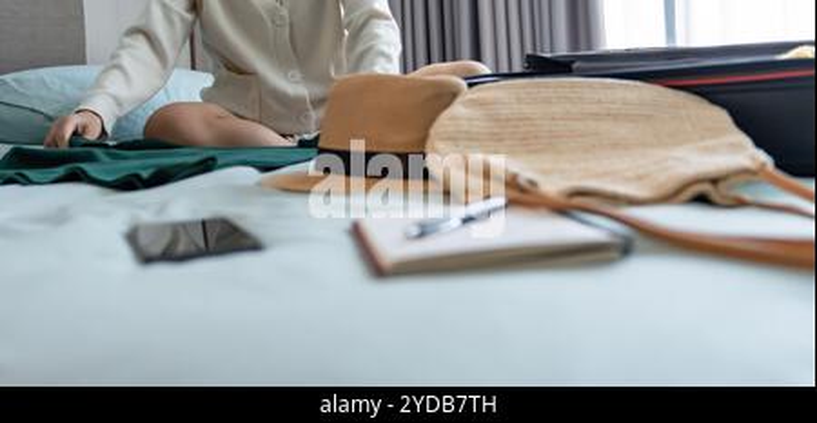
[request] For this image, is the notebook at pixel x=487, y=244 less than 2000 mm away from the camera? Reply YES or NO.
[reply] YES
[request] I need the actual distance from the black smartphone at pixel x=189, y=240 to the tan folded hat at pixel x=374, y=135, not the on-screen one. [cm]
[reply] Straight line: 32.0 cm.
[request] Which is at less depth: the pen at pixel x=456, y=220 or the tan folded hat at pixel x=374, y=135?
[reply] The nearer one is the pen.
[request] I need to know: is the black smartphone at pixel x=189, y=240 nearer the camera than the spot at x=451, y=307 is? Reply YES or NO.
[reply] NO
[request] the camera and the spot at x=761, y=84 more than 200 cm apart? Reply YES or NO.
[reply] NO
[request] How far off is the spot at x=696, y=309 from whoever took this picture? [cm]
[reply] Roughly 74.2 cm from the viewpoint.
